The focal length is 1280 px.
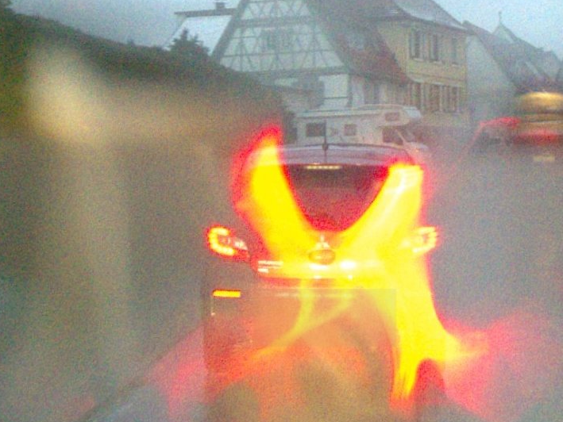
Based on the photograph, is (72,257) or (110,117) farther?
(110,117)

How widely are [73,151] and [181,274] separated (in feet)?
48.0

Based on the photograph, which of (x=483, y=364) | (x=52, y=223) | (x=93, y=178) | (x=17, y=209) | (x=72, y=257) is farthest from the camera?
(x=93, y=178)

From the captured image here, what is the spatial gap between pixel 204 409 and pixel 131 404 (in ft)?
1.42

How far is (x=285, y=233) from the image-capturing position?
7.78 m

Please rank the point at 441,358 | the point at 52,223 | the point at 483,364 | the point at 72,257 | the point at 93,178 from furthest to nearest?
1. the point at 93,178
2. the point at 52,223
3. the point at 72,257
4. the point at 483,364
5. the point at 441,358

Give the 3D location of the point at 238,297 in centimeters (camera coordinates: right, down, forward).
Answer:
(-26, 49, 776)

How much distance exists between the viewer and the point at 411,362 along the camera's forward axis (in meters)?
7.69

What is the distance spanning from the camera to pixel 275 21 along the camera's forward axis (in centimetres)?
6493

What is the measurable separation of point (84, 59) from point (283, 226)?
14.6 m

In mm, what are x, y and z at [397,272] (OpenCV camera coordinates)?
(701, 352, 7776)

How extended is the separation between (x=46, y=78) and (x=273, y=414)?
535 inches

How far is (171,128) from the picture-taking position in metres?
26.9

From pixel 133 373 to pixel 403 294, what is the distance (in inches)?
67.5

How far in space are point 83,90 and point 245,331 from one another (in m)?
14.6

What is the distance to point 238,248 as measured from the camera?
25.6 ft

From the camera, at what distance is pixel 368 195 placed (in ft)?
25.7

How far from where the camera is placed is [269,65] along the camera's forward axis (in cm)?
6527

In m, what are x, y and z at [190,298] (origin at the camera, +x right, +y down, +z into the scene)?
(-0.55, 0.50, 7.84)

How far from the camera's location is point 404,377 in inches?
312

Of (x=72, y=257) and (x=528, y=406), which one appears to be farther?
(x=72, y=257)

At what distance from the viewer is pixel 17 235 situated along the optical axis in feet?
63.1

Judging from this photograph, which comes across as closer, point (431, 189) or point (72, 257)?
point (431, 189)
